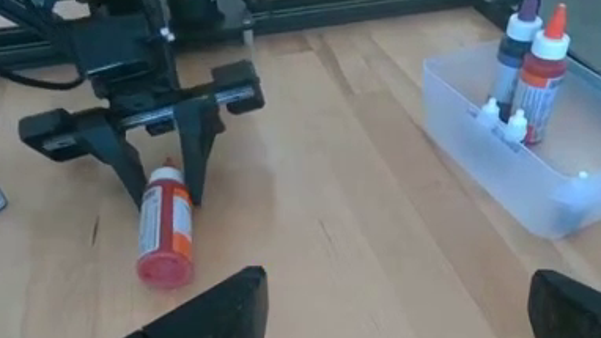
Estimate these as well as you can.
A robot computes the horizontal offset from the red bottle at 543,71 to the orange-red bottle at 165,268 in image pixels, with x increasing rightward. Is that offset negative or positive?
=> Negative.
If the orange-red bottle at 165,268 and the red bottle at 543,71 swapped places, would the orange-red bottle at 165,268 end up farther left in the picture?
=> No.
